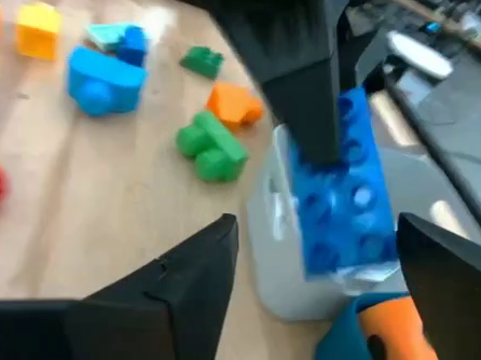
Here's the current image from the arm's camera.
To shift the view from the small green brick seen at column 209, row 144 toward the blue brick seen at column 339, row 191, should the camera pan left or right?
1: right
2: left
1
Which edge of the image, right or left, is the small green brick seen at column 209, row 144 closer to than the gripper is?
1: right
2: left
2
